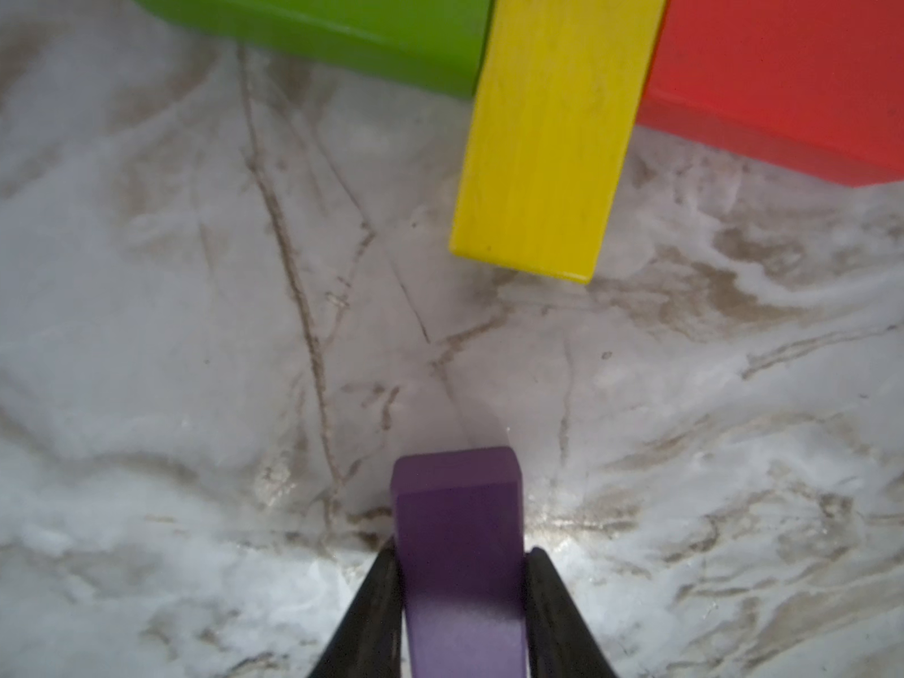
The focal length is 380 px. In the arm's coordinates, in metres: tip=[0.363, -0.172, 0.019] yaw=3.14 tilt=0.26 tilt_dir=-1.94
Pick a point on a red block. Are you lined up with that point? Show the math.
Red block: at (823, 88)
Spot straight below the gripper: (464, 566)
Gap right in the picture ≈ 0.065 m
Gap up in the picture ≈ 0.098 m
Picture right, in the arm's axes = (cos(yaw), sin(yaw)) = (cos(3.14), sin(3.14)) = (-1.000, 0.002)
Picture up, in the arm's axes = (-sin(yaw), cos(yaw)) = (-0.002, -1.000)
Move = gap right × picture right + gap up × picture up = 0.065 × (-1.000, 0.002) + 0.098 × (-0.002, -1.000) = (-0.065, -0.098) m
Goal = tip + move = (0.363, -0.172) + (-0.065, -0.098) = (0.298, -0.270) m
Length of the move = √((-0.065)² + (-0.098)²) = 0.118 m
Lined up (within 0.02 m)? 0.118 ≥ 0.02, so no
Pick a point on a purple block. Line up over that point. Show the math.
Purple block: at (457, 500)
Spot straight below the gripper: (464, 566)
Gap right in the picture ≈ -0.002 m
Gap up in the picture ≈ 0.022 m
Picture right, in the arm's axes = (cos(yaw), sin(yaw)) = (cos(3.14), sin(3.14)) = (-1.000, 0.002)
Picture up, in the arm's axes = (-sin(yaw), cos(yaw)) = (-0.002, -1.000)
Move = gap right × picture right + gap up × picture up = -0.002 × (-1.000, 0.002) + 0.022 × (-0.002, -1.000) = (0.002, -0.022) m
Goal = tip + move = (0.363, -0.172) + (0.002, -0.022) = (0.365, -0.194) m
Length of the move = √(0.002² + (-0.022)²) = 0.022 m
Lined up to begin with (within 0.02 m)? 0.022 ≥ 0.02, so no
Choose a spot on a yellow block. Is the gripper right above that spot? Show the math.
Yellow block: at (567, 50)
Spot straight below the gripper: (464, 566)
Gap right in the picture ≈ 0.017 m
Gap up in the picture ≈ 0.103 m
Picture right, in the arm's axes = (cos(yaw), sin(yaw)) = (cos(3.14), sin(3.14)) = (-1.000, 0.002)
Picture up, in the arm's axes = (-sin(yaw), cos(yaw)) = (-0.002, -1.000)
Move = gap right × picture right + gap up × picture up = 0.017 × (-1.000, 0.002) + 0.103 × (-0.002, -1.000) = (-0.017, -0.103) m
Goal = tip + move = (0.363, -0.172) + (-0.017, -0.103) = (0.346, -0.275) m
Length of the move = √((-0.017)² + (-0.103)²) = 0.104 m
Lined up (within 0.02 m)? 0.104 ≥ 0.02, so no
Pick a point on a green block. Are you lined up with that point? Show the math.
Green block: at (409, 40)
Spot straight below the gripper: (464, 566)
Gap right in the picture ≈ -0.009 m
Gap up in the picture ≈ 0.103 m
Picture right, in the arm's axes = (cos(yaw), sin(yaw)) = (cos(3.14), sin(3.14)) = (-1.000, 0.002)
Picture up, in the arm's axes = (-sin(yaw), cos(yaw)) = (-0.002, -1.000)
Move = gap right × picture right + gap up × picture up = -0.009 × (-1.000, 0.002) + 0.103 × (-0.002, -1.000) = (0.009, -0.103) m
Goal = tip + move = (0.363, -0.172) + (0.009, -0.103) = (0.372, -0.275) m
Length of the move = √(0.009² + (-0.103)²) = 0.103 m
Lined up (within 0.02 m)? 0.103 ≥ 0.02, so no
